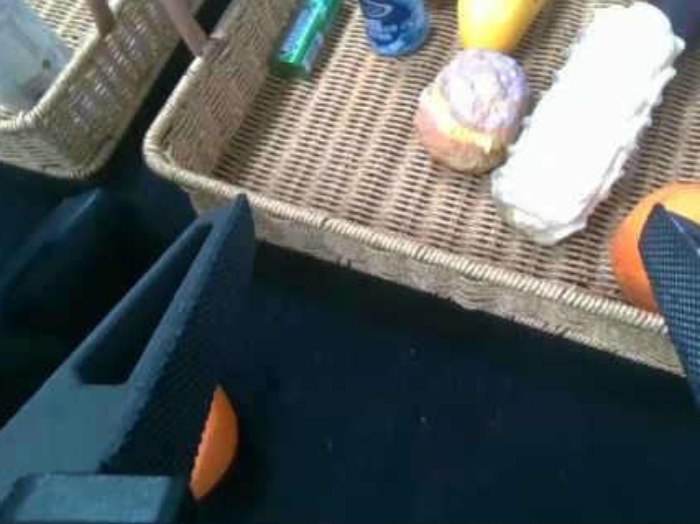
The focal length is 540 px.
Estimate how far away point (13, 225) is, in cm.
39.3
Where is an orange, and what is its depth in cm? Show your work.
Position in the image: (219, 442)
Edges: (204, 495), (229, 405)
Span in the image = sqrt((229 - 204)^2 + (495 - 405)^2) = 93 px
True span: about 4.8 cm
Distance from the camera = focal length * true span / span in the image = 540 * 4.8 / 93 = 27.9 cm
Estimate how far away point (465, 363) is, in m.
0.32
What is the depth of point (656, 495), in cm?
27.6
